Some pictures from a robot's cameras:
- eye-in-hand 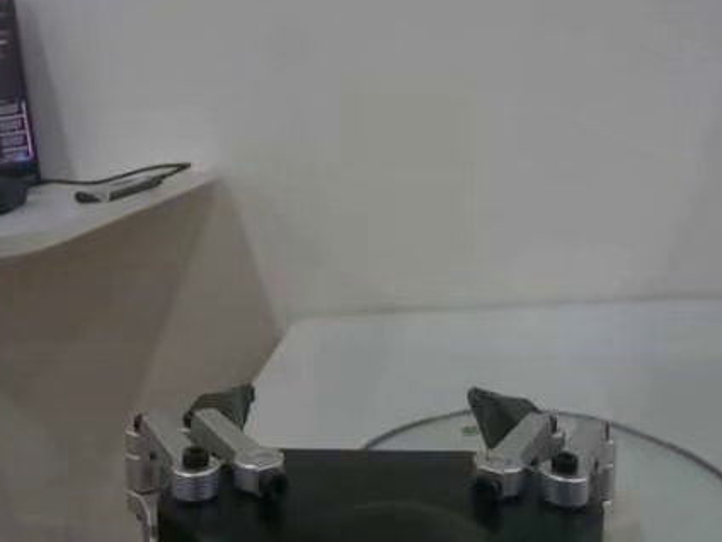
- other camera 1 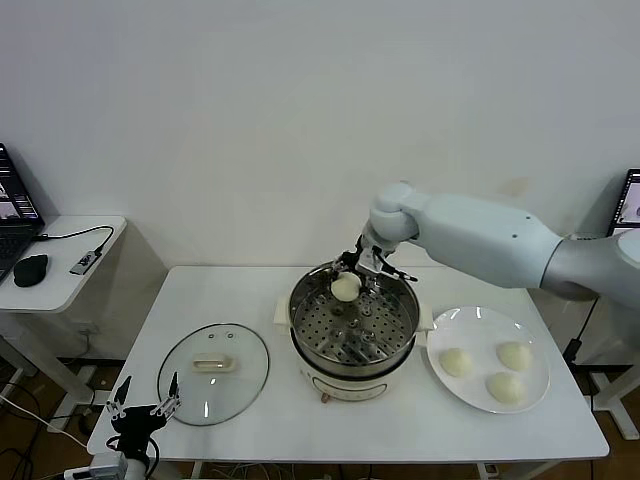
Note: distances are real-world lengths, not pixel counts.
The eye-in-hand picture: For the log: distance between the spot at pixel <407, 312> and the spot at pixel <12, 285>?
As the crow flies, the spot at pixel <407, 312> to the spot at pixel <12, 285> is 0.573 m.
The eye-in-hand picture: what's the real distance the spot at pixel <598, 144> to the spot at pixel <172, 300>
In the real scene, the spot at pixel <598, 144> and the spot at pixel <172, 300> are separated by 0.575 m, point to point.
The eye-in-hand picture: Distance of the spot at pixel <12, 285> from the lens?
The depth of the spot at pixel <12, 285> is 0.796 m.
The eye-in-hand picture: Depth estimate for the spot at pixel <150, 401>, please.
Seen from the camera, the spot at pixel <150, 401> lies at a depth of 0.822 m.
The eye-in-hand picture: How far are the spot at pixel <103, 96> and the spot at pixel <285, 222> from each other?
The spot at pixel <103, 96> and the spot at pixel <285, 222> are 0.284 m apart.
